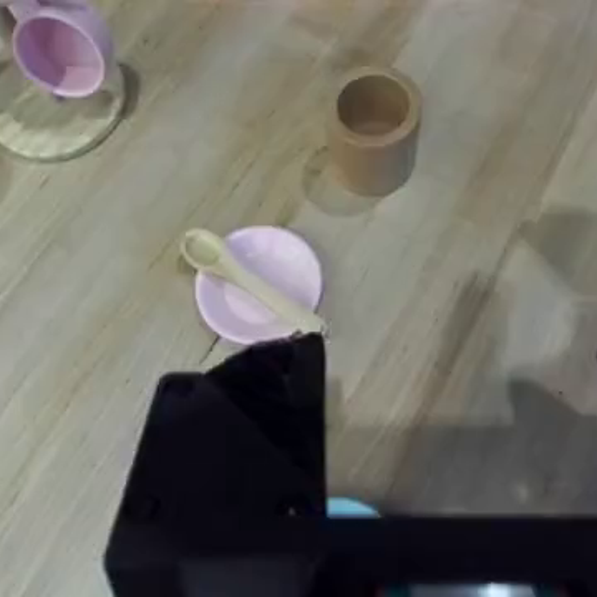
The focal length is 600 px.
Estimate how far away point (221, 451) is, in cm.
9.7
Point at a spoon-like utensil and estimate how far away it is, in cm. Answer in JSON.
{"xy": [249, 284], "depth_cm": 37.1}
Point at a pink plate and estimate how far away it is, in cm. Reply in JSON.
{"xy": [279, 262], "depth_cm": 38.5}
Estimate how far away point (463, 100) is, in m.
0.425
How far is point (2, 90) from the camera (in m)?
0.441
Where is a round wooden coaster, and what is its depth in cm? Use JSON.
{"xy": [50, 121], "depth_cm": 42.8}
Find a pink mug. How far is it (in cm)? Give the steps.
Pixel: (60, 47)
Opposite edges: (12, 49), (110, 49)
Apparent span = 110 − 12 = 98 px
Real span ≈ 5.9 cm
Distance from the camera = focal length × real span ÷ apparent span = 600 × 5.9 ÷ 98 = 36.1 cm
